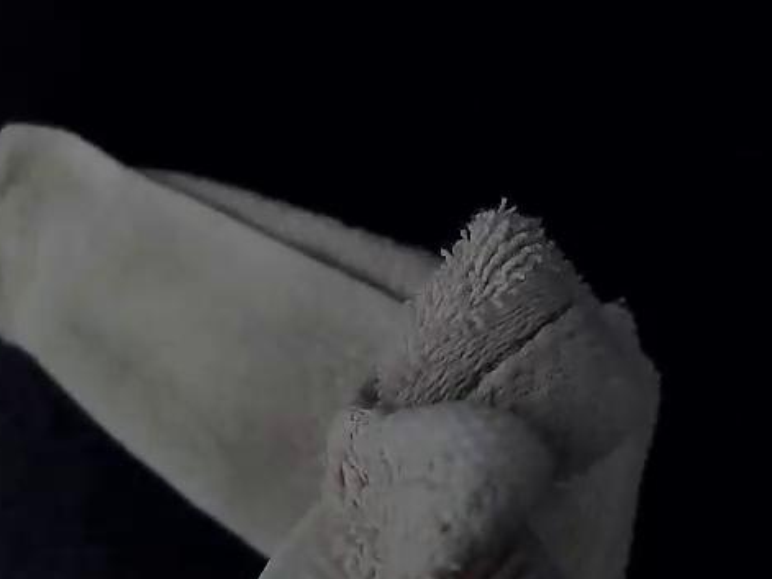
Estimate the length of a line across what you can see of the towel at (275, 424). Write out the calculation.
Physical size ≈ 10.1 cm
Opposite edges: (246, 541), (327, 218)
Size in the image = √((327 - 246)² + (541 - 218)²) = 333 px
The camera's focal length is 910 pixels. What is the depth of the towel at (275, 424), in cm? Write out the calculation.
Distance from the camera = focal length × physical size / size in the image = 910 × 10.1 / 333 = 27.6 cm
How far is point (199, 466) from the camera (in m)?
0.281
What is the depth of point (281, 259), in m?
0.274
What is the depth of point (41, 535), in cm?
33.0
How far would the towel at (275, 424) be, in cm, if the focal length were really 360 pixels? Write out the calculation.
Distance from the camera = focal length × physical size / size in the image = 360 × 10.1 / 333 = 10.9 cm
